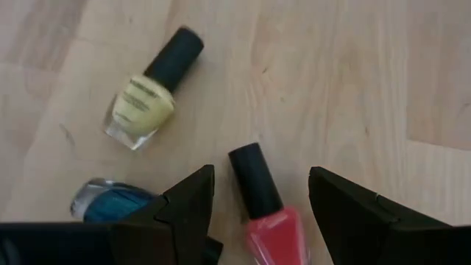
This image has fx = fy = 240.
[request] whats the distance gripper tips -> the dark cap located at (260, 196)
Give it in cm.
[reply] The gap is 1.0 centimetres.
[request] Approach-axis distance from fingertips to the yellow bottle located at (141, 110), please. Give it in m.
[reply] Roughly 0.005 metres.
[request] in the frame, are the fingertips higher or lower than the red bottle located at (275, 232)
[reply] In the frame, the fingertips appear higher than the red bottle located at (275, 232).
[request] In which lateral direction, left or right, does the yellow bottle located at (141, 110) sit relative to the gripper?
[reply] For the yellow bottle located at (141, 110), it's left.
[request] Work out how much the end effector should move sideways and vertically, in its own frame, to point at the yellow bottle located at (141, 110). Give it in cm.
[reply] It's 5.3 centimetres to the left and 2.9 centimetres up.
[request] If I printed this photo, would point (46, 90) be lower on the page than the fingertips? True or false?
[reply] False.
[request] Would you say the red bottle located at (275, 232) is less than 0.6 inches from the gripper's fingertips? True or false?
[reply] false
